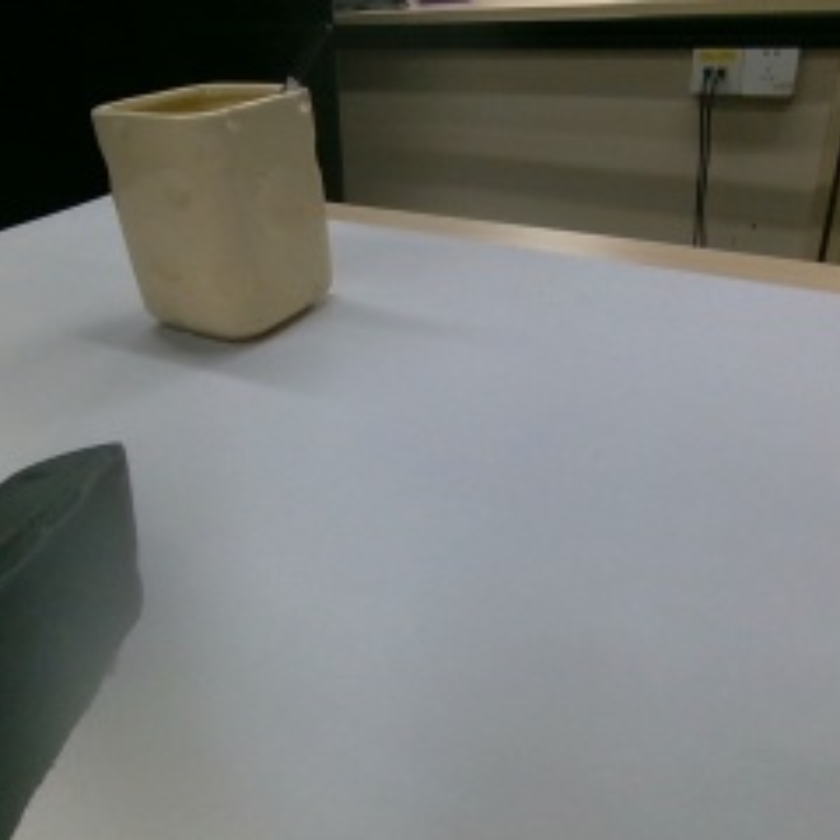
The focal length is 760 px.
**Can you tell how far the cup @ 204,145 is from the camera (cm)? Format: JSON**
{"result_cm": 32.3}

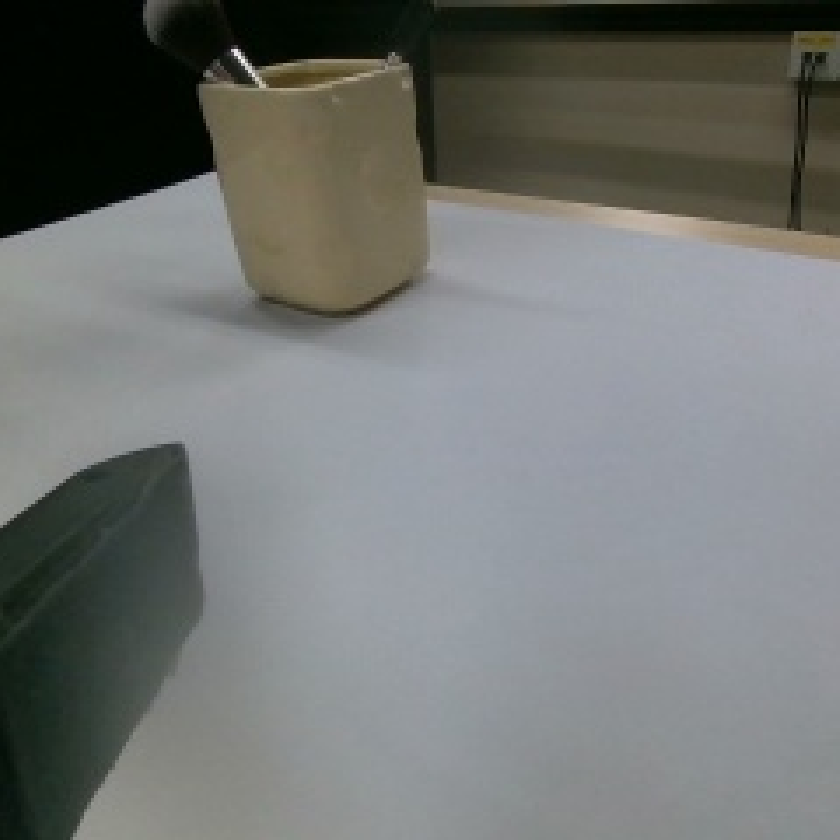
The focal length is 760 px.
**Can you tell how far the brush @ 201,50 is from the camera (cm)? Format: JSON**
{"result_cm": 34.9}

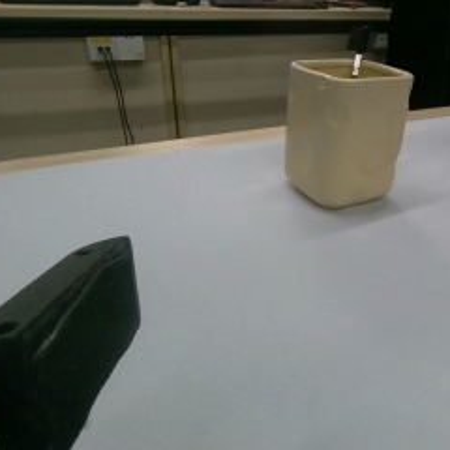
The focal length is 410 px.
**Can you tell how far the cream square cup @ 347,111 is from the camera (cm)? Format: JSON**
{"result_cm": 29.9}

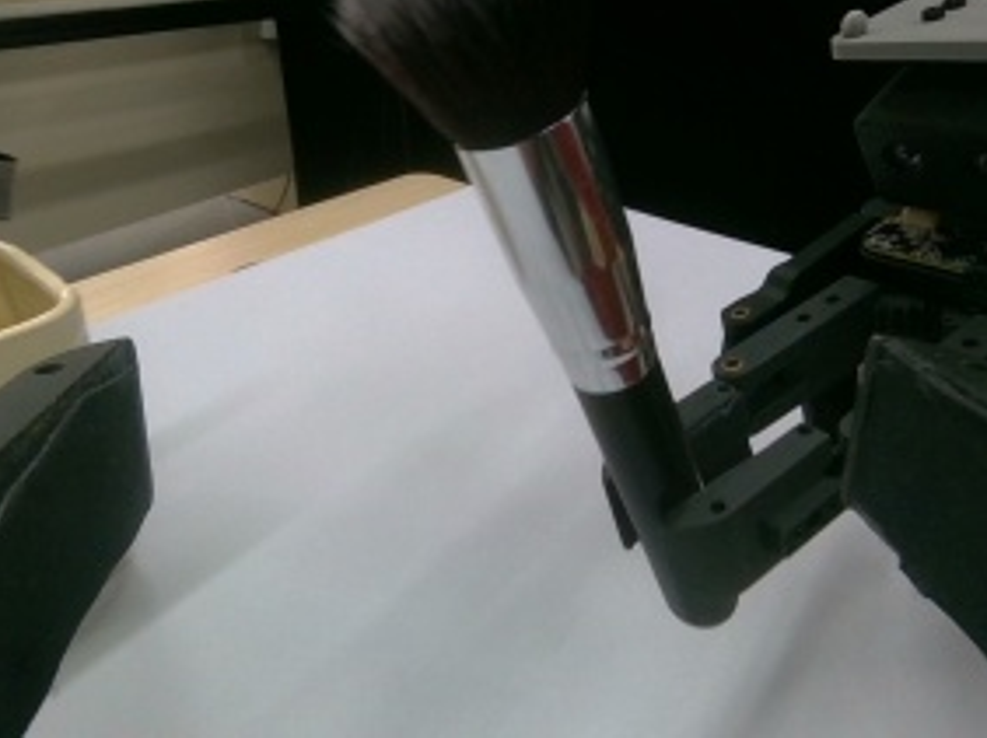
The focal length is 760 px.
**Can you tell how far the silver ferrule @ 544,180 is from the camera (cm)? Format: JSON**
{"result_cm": 11.1}

